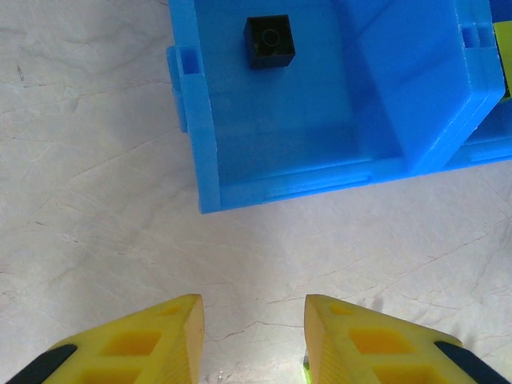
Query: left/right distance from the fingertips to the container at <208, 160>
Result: Left 0.021 m
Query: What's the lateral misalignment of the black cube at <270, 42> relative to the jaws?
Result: Right 0.014 m
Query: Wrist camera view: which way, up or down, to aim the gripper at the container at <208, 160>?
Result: Up
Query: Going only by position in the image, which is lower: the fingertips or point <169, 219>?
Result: The fingertips
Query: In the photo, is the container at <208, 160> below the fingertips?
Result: No
